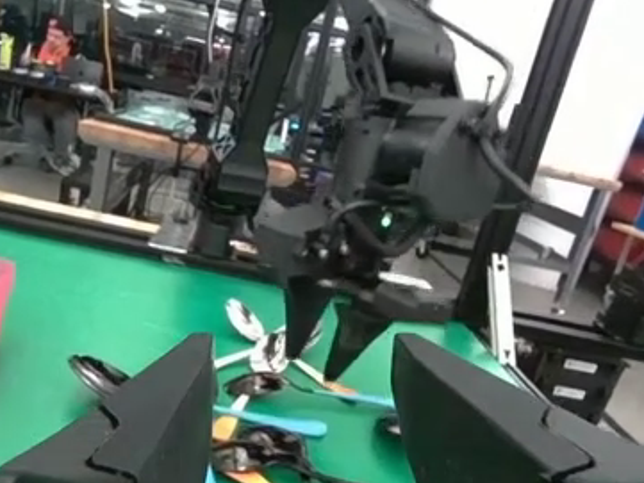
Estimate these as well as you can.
[INFO] farther from camera (the surface at x=602, y=88 vs the surface at x=106, y=186): The surface at x=602, y=88
[INFO] the surface at x=446, y=359 or the surface at x=40, y=457 in front: The surface at x=40, y=457
[INFO] measured depth of the surface at x=530, y=425: 7.1 centimetres
[INFO] the surface at x=170, y=314 z-depth: 57.9 centimetres
[INFO] depth reading for the surface at x=159, y=282: 65.1 centimetres
